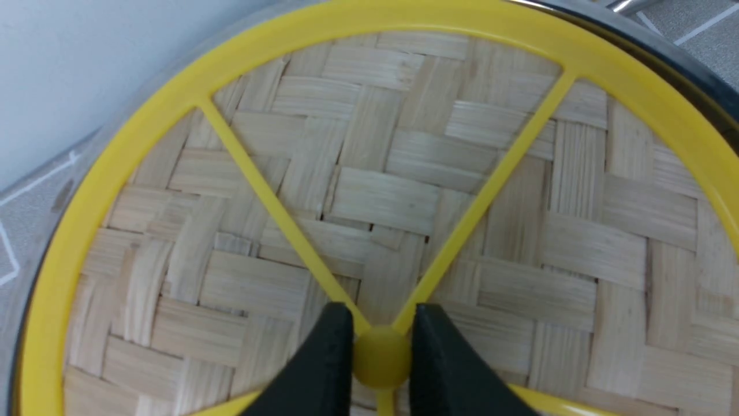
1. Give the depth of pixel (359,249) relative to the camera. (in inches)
5.0
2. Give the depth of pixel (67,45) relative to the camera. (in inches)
8.9
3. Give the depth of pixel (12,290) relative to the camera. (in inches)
10.0
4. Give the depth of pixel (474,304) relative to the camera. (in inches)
4.7
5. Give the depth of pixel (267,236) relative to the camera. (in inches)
5.1
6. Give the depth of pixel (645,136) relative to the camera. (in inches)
5.3
